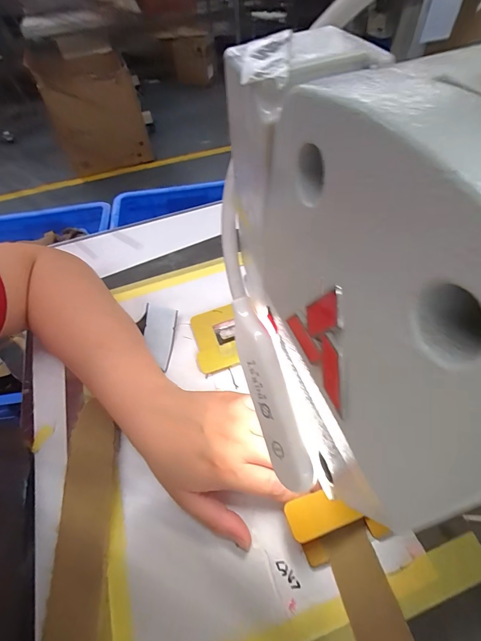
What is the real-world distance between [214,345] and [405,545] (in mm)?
219

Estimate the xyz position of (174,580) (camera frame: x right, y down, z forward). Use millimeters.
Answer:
(-47, 184, 231)

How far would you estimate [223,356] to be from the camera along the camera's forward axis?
321 millimetres

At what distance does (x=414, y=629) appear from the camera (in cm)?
20.4

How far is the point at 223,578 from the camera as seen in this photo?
229mm

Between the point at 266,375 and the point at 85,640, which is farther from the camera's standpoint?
the point at 85,640

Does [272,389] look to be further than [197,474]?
No

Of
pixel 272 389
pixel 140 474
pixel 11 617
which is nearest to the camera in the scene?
pixel 272 389

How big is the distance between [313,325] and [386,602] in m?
0.230

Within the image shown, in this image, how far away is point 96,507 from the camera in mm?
251

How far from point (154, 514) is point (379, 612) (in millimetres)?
167

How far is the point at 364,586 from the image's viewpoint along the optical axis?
218 millimetres

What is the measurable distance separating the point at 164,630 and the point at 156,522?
0.062 meters

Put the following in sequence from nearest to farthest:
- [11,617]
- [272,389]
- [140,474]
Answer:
[272,389]
[11,617]
[140,474]

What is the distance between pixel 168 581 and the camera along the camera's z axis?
0.230 m

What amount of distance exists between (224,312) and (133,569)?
22.9 cm

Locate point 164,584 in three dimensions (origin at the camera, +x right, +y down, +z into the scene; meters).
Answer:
(-0.054, 0.186, 0.229)

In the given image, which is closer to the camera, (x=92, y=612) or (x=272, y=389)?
(x=272, y=389)

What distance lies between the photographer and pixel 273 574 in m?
0.226

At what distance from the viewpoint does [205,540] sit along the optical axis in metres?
0.242

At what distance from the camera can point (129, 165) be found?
2.132 meters

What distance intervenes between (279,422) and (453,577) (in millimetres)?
174

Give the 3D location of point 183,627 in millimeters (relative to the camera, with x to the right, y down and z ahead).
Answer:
(-38, 203, 215)
